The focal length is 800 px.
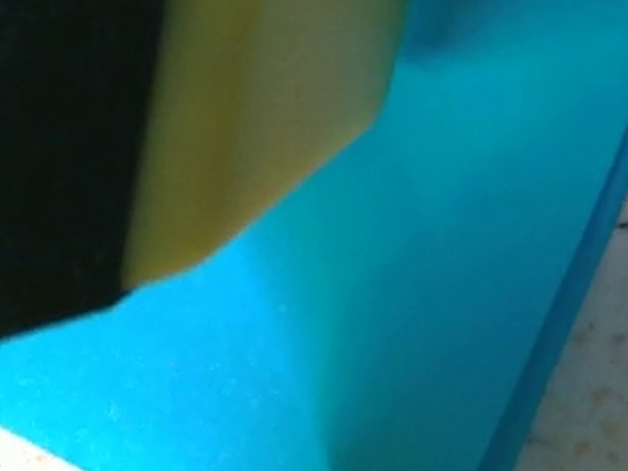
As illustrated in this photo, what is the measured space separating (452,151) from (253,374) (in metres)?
0.04

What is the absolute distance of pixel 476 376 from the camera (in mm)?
87

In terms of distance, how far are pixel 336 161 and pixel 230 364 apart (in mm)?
31

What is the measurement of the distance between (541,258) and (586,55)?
0.066 feet

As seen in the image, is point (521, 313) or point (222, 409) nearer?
point (521, 313)

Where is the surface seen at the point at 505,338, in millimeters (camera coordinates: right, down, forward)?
(20, 11, 84)

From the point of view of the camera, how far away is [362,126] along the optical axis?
0.07 metres

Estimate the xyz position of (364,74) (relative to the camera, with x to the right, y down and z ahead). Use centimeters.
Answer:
(0.4, -1.3, 6.5)

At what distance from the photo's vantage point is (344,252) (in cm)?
9.0

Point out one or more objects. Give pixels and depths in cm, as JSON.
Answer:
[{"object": "paper", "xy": [456, 271], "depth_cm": 8.5}]

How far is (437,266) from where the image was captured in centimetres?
8.6

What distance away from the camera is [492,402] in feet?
0.29

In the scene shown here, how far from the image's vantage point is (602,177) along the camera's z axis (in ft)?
0.25

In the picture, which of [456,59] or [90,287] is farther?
[456,59]

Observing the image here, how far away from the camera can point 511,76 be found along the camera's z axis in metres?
0.08

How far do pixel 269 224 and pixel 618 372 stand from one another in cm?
4.2

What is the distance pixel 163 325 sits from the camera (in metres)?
0.11
